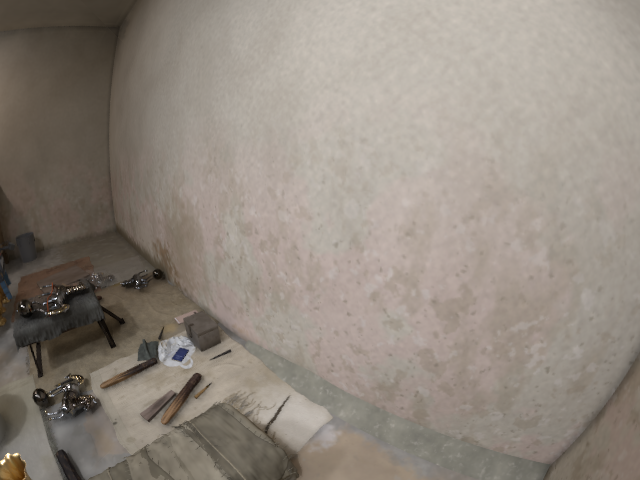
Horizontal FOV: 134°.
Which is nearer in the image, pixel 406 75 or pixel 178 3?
pixel 406 75

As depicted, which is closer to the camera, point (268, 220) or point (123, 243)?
point (268, 220)

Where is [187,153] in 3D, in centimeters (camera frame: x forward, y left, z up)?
(117.5, 64.4, 42.0)

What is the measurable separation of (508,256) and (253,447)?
68.1 centimetres

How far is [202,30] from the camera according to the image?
3.074 feet

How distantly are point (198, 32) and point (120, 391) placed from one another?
1637 mm

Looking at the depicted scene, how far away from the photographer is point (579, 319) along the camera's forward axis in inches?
15.44

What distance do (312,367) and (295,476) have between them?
0.470m

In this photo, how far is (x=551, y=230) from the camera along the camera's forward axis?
1.365 ft

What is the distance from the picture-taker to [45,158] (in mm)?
1798

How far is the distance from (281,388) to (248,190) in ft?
2.505

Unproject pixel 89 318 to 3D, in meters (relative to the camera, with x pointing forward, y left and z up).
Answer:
(0.877, 1.028, -0.350)

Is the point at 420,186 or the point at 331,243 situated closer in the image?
the point at 420,186

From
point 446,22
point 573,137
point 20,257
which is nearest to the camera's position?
point 573,137

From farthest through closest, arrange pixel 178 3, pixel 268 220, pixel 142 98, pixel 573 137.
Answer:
1. pixel 142 98
2. pixel 178 3
3. pixel 268 220
4. pixel 573 137

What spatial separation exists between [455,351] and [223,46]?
1333mm

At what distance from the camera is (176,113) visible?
118.8 centimetres

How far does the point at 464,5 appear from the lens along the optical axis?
38.6 cm

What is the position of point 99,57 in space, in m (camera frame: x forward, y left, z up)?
(1.922, 2.569, 2.126)

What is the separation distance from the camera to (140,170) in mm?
1697

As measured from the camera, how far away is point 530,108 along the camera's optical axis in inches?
15.18

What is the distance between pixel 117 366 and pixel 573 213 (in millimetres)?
1628

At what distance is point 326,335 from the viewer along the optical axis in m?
0.869
